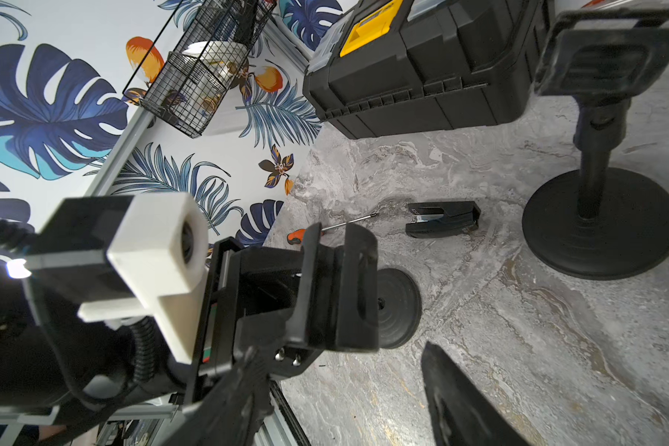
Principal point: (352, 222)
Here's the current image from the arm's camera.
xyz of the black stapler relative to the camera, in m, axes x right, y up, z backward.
(0.140, -0.002, -0.354)
